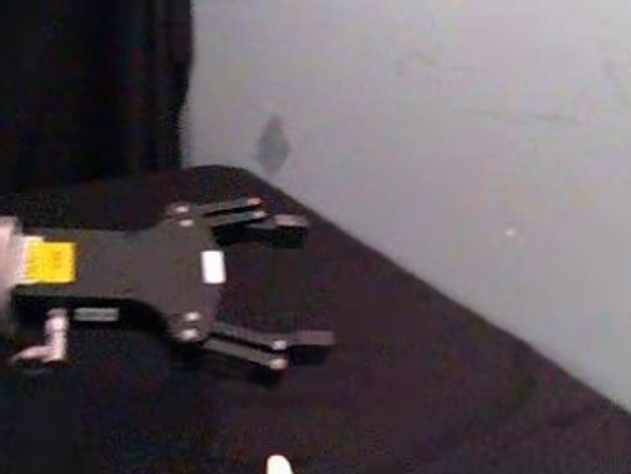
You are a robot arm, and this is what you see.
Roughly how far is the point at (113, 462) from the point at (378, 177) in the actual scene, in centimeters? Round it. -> 38 centimeters
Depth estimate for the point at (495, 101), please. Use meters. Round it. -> 0.55 meters
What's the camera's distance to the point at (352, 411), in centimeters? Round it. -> 46 centimeters
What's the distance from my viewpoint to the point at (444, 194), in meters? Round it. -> 0.61 meters
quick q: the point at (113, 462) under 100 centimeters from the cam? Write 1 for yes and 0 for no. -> 1
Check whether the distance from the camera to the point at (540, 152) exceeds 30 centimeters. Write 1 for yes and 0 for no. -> 1
